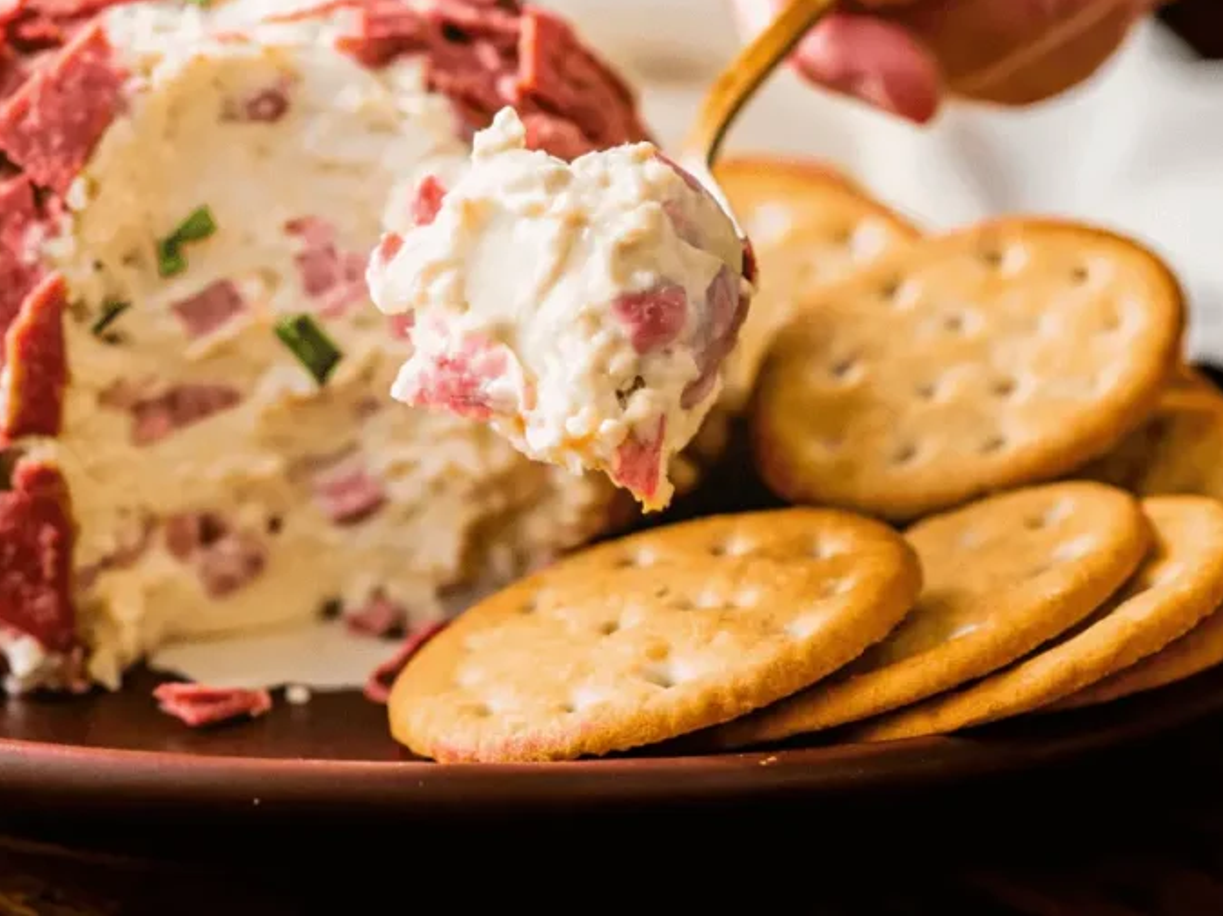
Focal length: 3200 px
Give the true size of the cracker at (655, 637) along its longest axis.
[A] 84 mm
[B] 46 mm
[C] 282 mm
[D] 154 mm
B
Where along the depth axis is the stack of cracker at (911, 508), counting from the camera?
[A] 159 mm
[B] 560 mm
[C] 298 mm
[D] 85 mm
C
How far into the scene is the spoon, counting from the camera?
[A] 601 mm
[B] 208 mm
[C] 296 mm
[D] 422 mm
C
